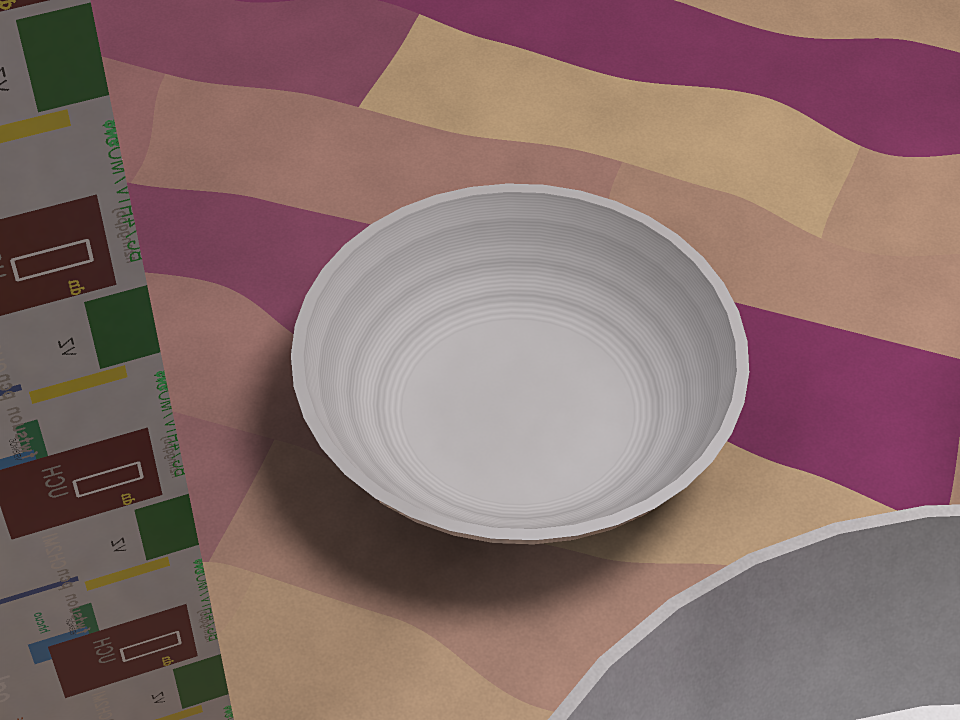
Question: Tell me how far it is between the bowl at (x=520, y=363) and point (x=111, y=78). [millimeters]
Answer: 164

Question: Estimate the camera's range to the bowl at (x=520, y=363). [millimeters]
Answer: 490

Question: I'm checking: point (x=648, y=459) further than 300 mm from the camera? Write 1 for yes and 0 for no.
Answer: 1

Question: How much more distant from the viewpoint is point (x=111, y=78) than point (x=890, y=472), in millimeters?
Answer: 88

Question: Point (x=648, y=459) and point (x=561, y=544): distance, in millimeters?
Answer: 30

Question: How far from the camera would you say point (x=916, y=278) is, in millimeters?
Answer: 515

